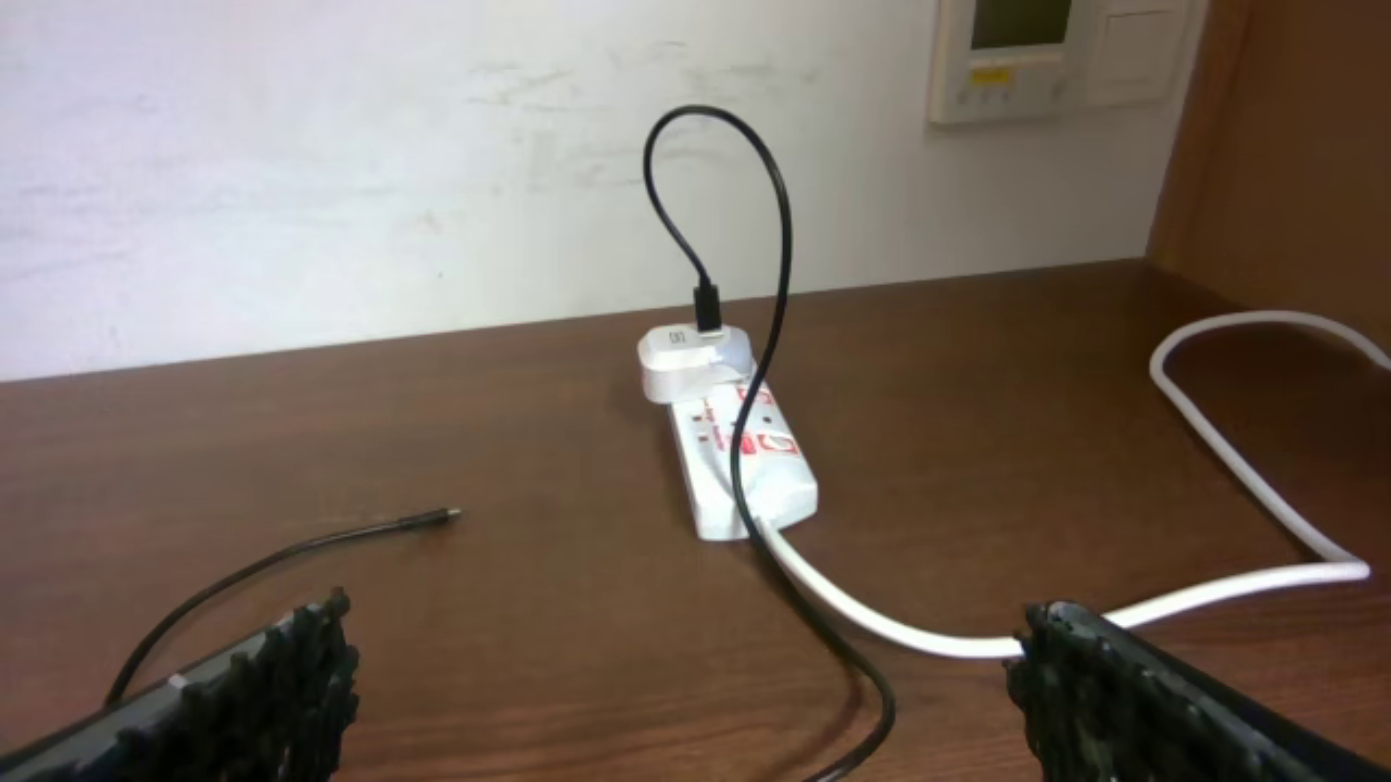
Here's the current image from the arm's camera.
> What's the white plug adapter at x=692, y=359's width?
1) 1.8 inches 2) 1.2 inches 3) 2.5 inches
1
> How long is the white plug adapter at x=692, y=359 at its longest point?
1) 2.7 inches 2) 4.0 inches
1
